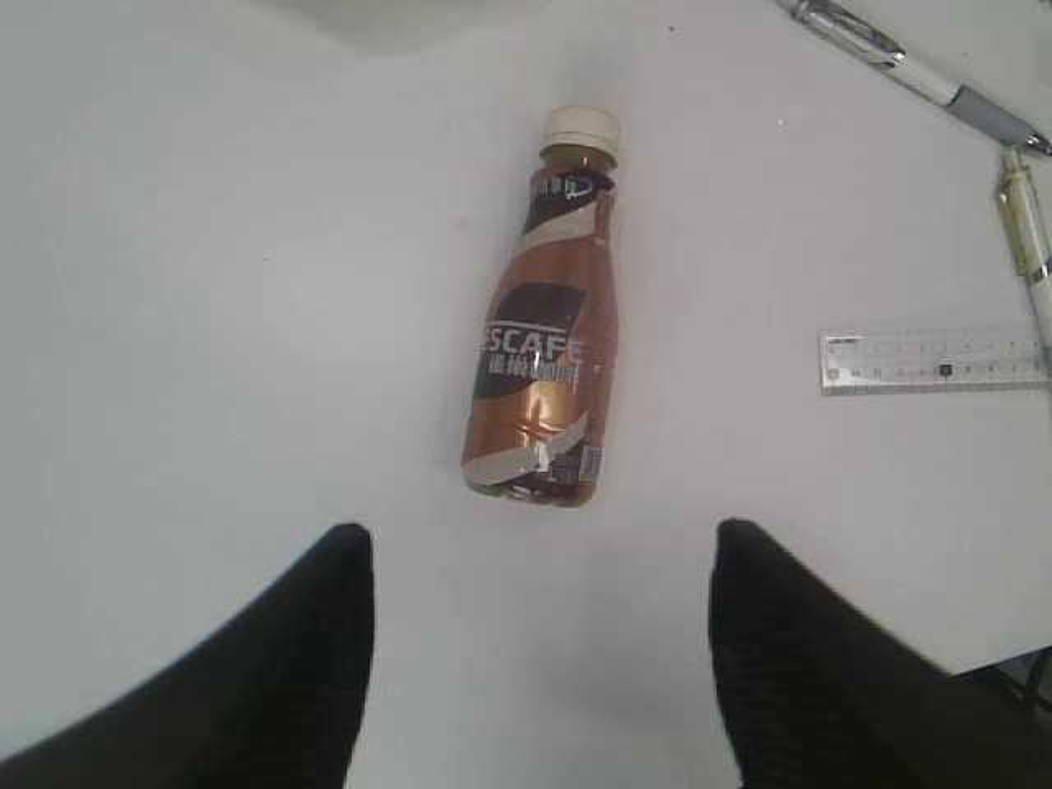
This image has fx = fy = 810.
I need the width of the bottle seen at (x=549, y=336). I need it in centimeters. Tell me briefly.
I'd say 5.0 cm.
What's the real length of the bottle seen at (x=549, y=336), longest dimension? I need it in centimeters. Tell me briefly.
I'd guess 16.2 cm.
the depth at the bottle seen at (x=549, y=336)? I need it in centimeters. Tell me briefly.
The bottle seen at (x=549, y=336) sits about 31.4 cm away.
